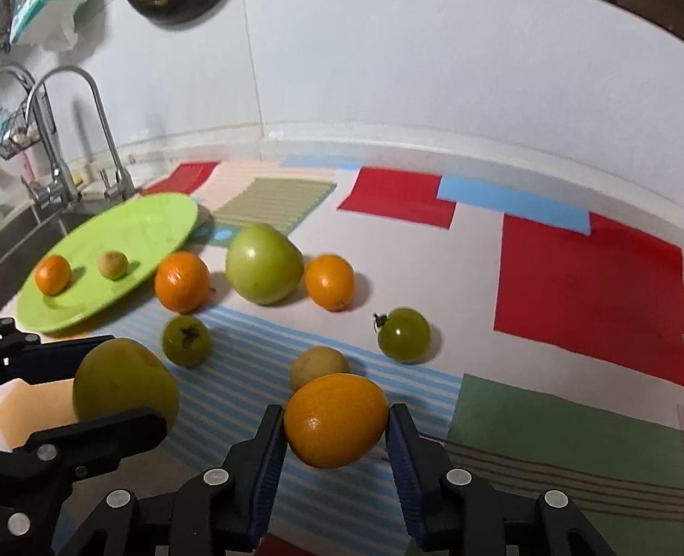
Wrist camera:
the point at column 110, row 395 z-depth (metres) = 0.10
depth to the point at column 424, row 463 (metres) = 0.08
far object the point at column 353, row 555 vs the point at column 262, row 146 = point at column 262, row 146
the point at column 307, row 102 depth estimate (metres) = 0.37
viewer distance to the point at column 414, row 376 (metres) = 0.17
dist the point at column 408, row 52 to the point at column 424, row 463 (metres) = 0.35
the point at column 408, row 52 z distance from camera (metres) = 0.29
